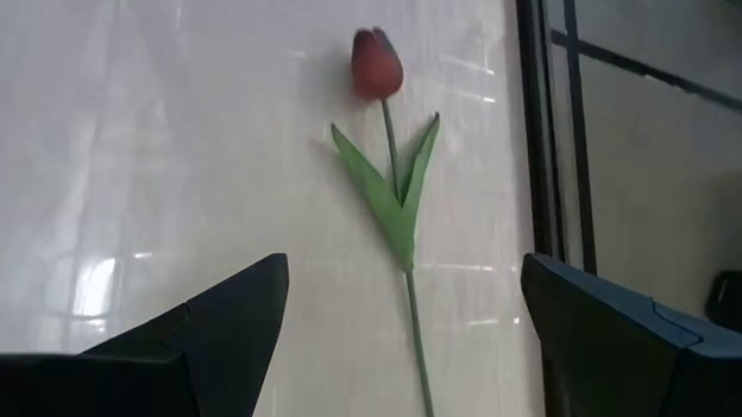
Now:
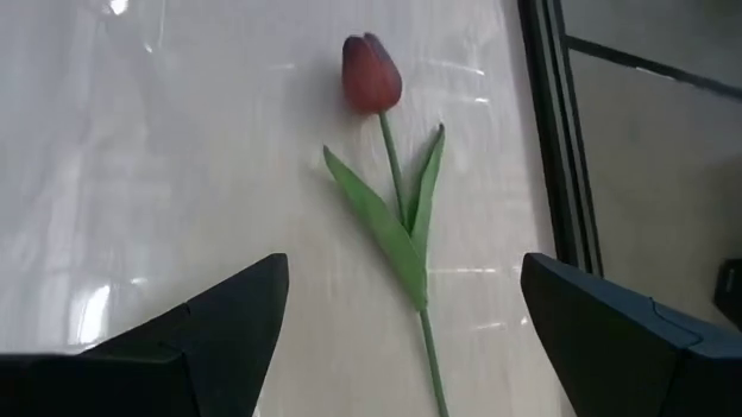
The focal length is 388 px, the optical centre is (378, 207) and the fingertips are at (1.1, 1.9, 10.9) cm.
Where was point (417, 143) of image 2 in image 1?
[415, 126]
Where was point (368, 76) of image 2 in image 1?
[373, 66]
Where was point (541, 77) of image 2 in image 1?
[531, 75]
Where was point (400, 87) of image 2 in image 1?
[401, 78]
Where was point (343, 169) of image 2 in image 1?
[347, 144]
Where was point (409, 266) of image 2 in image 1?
[399, 229]
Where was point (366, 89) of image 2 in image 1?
[372, 77]
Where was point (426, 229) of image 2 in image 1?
[416, 202]
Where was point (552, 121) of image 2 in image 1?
[538, 117]
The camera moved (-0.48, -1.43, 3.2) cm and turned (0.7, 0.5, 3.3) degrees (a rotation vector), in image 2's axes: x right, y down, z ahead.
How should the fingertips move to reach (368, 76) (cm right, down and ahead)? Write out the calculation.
Match in image 1: (373, 66)
Lens distortion: small
With the camera's turn undone = (373, 66) rotated by (-0.7, -0.5, -3.3) degrees = (362, 72)
Parallax in x = 362 - 368 = -6 px, too small to triangulate
Depth by eye ≈ 21.8 cm
Right of the camera = (x - centre x) * depth / focal length = (368 - 378) * 21.8 / 388 = -0.6 cm
Down from the camera = (y - centre y) * depth / focal length = (76 - 207) * 21.8 / 388 = -7.4 cm
Offset = (right, down, depth) - fingertips = (-0.6, -7.4, 21.8) - (1.1, 1.9, 10.9) = (-1.7, -9.3, 10.9) cm
Would the fingertips close on that exact spot? no
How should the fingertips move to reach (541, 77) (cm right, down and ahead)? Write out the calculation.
Match in image 1: (531, 75)
Lens distortion: small
With the camera's turn undone = (531, 75) rotated by (-0.7, -0.5, -3.3) degrees = (519, 72)
Parallax in x = 519 - 541 = -22 px
Pixels from centre = 519 - 378 = 141 px
Depth = (focal length * move right - pixels from centre * move ahead) / parallax = (388 * (-0.48) - 141 * 3.2) / (-22) = (-186.24 - 451.2) / (-22) = -637.44 / (-22) = 29.0 cm
Right of the camera = (x - centre x) * depth / focal length = (541 - 378) * 29.0 / 388 = 12.2 cm
Down from the camera = (y - centre y) * depth / focal length = (77 - 207) * 29.0 / 388 = -9.7 cm
Offset = (right, down, depth) - fingertips = (12.2, -9.7, 29.0) - (1.1, 1.9, 10.9) = (11.1, -11.6, 18.1) cm
Would the fingertips close on that exact spot? no
